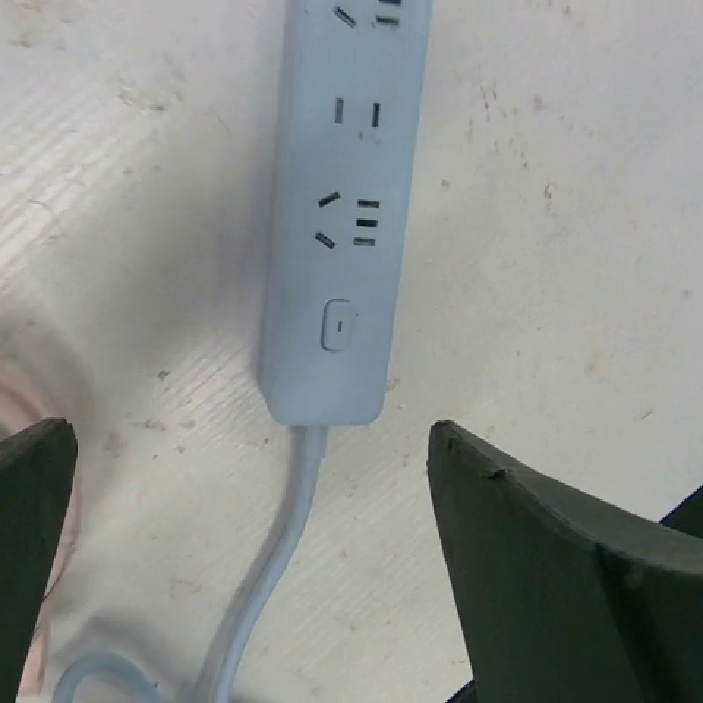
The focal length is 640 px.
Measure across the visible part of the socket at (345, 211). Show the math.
Real size ≈ 4.6 cm
Edges: (274, 205), (405, 216)
Size in pixels = √((405 − 274)² + (216 − 205)²) = 131 px
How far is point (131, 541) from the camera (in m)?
0.26
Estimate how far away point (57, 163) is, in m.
0.22
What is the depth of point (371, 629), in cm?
29.6
